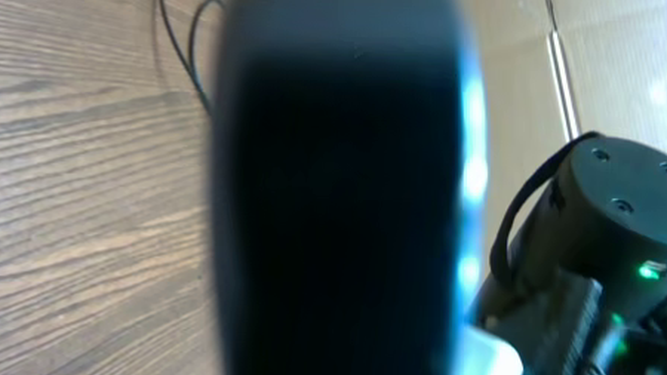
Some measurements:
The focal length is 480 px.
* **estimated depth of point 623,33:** 87.5 centimeters
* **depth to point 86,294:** 33.7 centimeters
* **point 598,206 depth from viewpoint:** 16.4 centimeters
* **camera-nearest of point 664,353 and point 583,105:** point 664,353
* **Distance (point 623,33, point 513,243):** 86.3 centimeters
